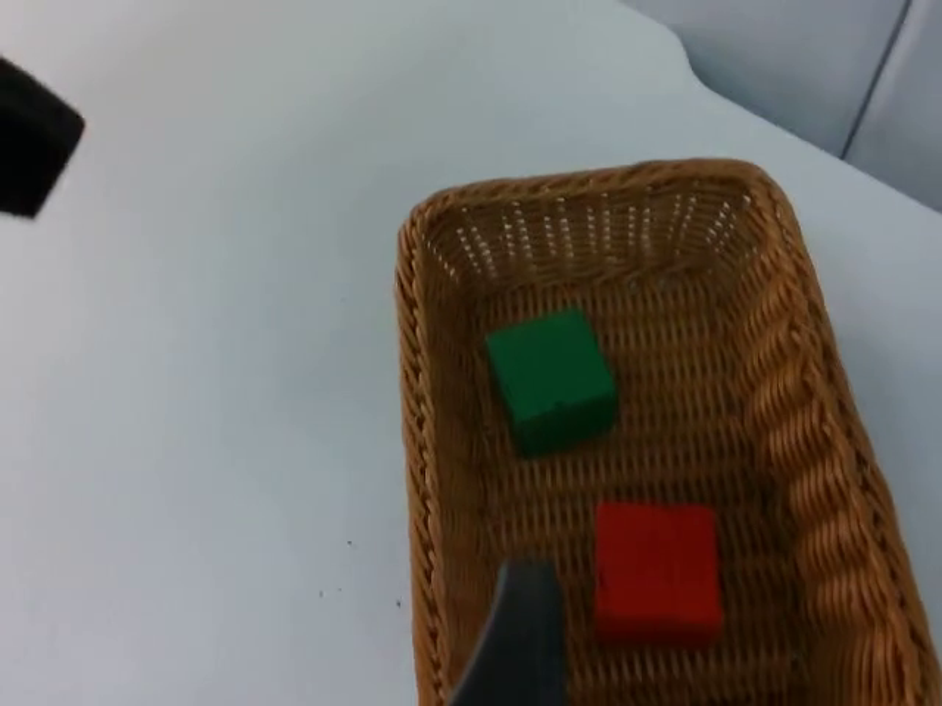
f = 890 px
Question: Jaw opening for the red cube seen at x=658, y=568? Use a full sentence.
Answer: The physical width of the red cube seen at x=658, y=568 comes out to 4.8 cm.

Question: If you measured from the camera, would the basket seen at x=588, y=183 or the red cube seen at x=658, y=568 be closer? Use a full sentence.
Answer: Weighing the basket seen at x=588, y=183 against the red cube seen at x=658, y=568 for camera distance, the nearer is the red cube.

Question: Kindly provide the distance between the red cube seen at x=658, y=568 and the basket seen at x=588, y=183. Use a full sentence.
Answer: The real-world distance between the red cube seen at x=658, y=568 and the basket seen at x=588, y=183 is approximately 20.1 cm.

